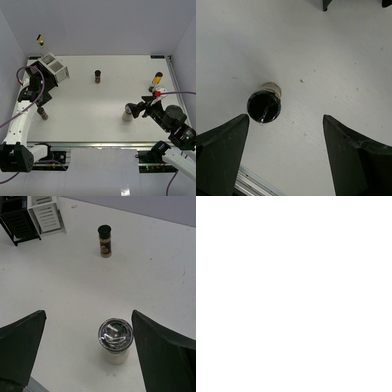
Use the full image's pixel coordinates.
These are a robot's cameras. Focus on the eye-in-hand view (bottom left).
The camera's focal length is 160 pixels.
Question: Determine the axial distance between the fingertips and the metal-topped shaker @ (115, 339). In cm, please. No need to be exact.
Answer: around 4 cm

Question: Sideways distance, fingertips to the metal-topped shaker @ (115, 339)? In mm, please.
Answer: right 43 mm

